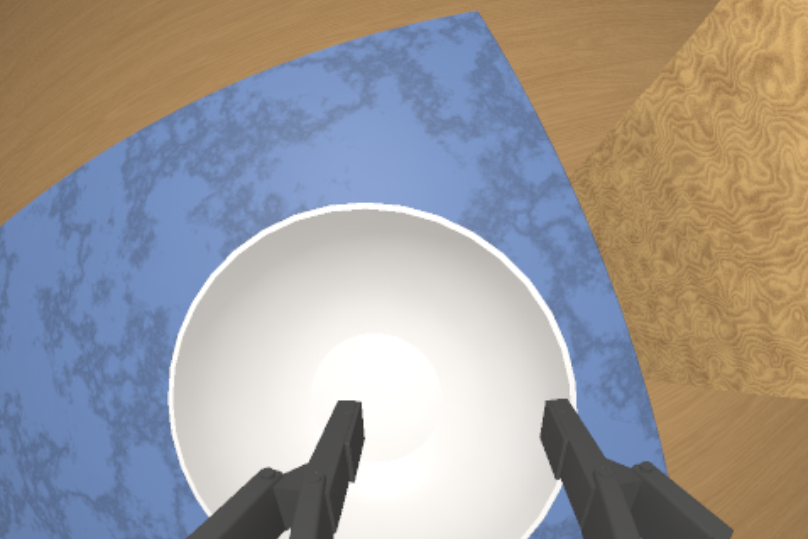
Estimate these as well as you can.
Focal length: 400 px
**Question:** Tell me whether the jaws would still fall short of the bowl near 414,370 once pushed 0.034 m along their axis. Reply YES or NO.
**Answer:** YES

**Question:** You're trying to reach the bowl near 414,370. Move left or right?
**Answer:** left

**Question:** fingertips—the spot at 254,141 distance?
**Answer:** 0.228 m

